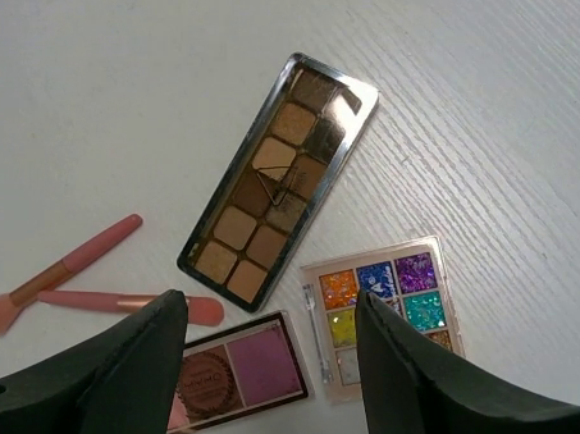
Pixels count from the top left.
Input: distance camera the pink palette @ (233, 375)
Reply in plain English.
Output: 26.2 centimeters, roughly.
Input: Looking at the brown eyeshadow palette @ (279, 183), how wide is it? Reply in plain English.
Output: Close to 5.4 centimeters.
Input: what is distance of the brown eyeshadow palette @ (279, 183) to the camera
Reply in plain English.
Output: I'd say 26.2 centimeters.
Input: What is the true length of the brown eyeshadow palette @ (279, 183), not its size in pixels? Reply in plain English.
Output: I'd guess 13.1 centimeters.
